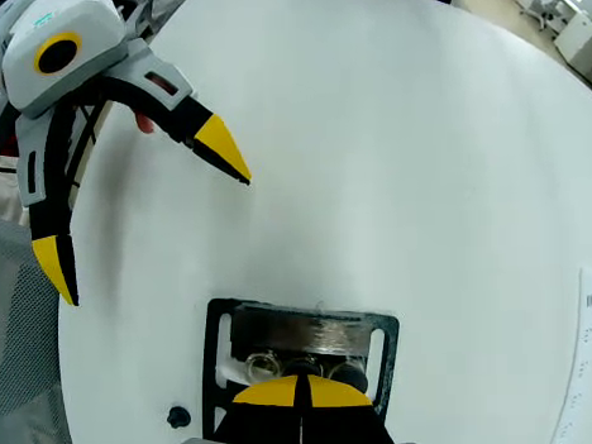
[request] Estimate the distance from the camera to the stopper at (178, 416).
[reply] 6.0 inches.
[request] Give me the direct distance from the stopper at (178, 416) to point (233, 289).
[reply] 4.6 inches.
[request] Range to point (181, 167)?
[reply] 8.7 inches.
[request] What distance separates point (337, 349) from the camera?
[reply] 5.3 inches.
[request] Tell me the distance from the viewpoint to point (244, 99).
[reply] 9.4 inches.
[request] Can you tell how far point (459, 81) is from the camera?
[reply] 9.6 inches.
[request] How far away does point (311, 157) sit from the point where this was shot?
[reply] 8.5 inches.
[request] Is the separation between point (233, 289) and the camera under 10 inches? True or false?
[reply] True.
